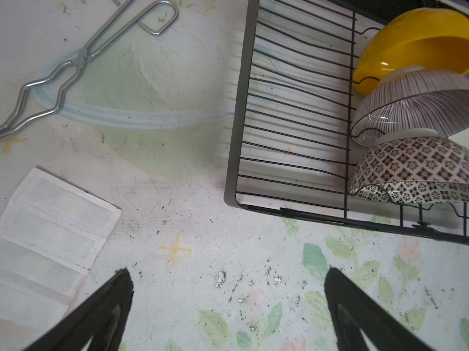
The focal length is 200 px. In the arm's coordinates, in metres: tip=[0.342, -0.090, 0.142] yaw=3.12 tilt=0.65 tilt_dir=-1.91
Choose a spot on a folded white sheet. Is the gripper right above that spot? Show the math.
Folded white sheet: at (40, 237)
Spot straight below the gripper: (201, 236)
Error right in the picture ≈ -0.148 m
Error up in the picture ≈ 0.006 m
Picture right, in the arm's axes = (cos(yaw), sin(yaw)) = (cos(3.12), sin(3.12)) = (-1.000, 0.022)
Picture up, in the arm's axes = (-sin(yaw), cos(yaw)) = (-0.022, -1.000)
Move = error right × picture right + error up × picture up = -0.148 × (-1.000, 0.022) + 0.006 × (-0.022, -1.000) = (0.148, -0.009) m
Goal = tip + move = (0.342, -0.090) + (0.148, -0.009) = (0.490, -0.099) m
Length of the move = √(0.148² + (-0.009)²) = 0.148 m
Lined up (within 0.02 m)? 0.148 ≥ 0.02, so no
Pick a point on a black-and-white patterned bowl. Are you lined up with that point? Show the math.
Black-and-white patterned bowl: at (417, 170)
Spot straight below the gripper: (201, 236)
Error right in the picture ≈ 0.182 m
Error up in the picture ≈ 0.061 m
Picture right, in the arm's axes = (cos(yaw), sin(yaw)) = (cos(3.12), sin(3.12)) = (-1.000, 0.022)
Picture up, in the arm's axes = (-sin(yaw), cos(yaw)) = (-0.022, -1.000)
Move = error right × picture right + error up × picture up = 0.182 × (-1.000, 0.022) + 0.061 × (-0.022, -1.000) = (-0.183, -0.057) m
Goal = tip + move = (0.342, -0.090) + (-0.183, -0.057) = (0.159, -0.147) m
Length of the move = √((-0.183)² + (-0.057)²) = 0.192 m
Lined up (within 0.02 m)? 0.192 ≥ 0.02, so no
